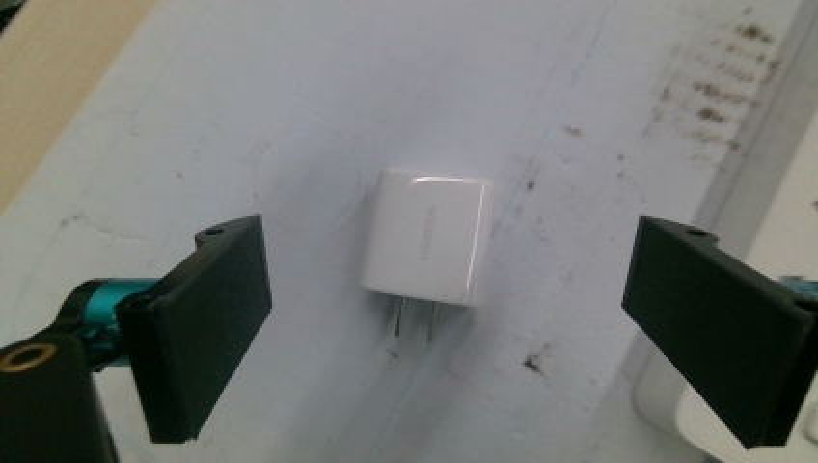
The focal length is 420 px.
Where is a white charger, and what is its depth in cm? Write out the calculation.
Pixel: (429, 236)
Edges: (367, 247), (482, 263)
Span in pixels = sqrt((482 - 367)^2 + (263 - 247)^2) = 116 px
Physical span: about 4.3 cm
Depth = focal length * physical span / span in pixels = 420 * 4.3 / 116 = 15.6 cm
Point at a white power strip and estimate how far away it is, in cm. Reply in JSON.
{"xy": [676, 421], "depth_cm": 13.9}
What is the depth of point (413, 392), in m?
0.173
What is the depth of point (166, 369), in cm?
6.6
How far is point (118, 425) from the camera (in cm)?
17.9
